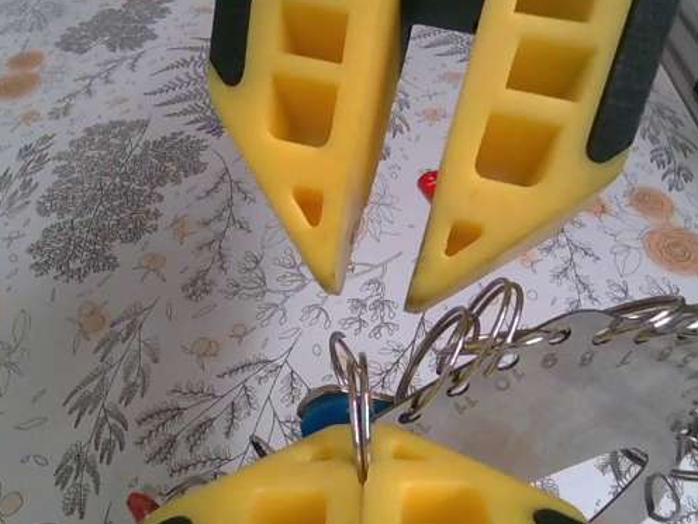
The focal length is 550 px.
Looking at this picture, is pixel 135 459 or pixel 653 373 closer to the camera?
pixel 653 373

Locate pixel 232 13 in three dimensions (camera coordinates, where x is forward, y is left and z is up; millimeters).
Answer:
(84, 18, 39)

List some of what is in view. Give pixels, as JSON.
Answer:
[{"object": "keyring", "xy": [572, 378]}, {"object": "blue key", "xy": [325, 409]}]

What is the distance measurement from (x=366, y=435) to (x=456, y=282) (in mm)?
27

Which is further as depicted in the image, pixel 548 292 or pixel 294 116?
pixel 548 292

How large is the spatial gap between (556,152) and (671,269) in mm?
273

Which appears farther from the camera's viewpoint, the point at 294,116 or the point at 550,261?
the point at 550,261

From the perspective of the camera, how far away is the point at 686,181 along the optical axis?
358 mm

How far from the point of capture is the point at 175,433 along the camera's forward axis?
244mm

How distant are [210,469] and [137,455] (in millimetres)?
33

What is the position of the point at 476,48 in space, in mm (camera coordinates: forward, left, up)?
(79, -19, 31)

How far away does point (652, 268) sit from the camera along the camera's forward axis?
307 millimetres

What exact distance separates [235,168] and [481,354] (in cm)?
29.2

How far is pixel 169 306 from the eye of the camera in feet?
0.954

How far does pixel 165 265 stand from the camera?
31.0 cm

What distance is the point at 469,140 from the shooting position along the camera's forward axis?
8.1cm

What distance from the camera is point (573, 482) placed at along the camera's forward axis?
229 mm

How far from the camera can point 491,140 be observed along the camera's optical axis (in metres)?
0.086
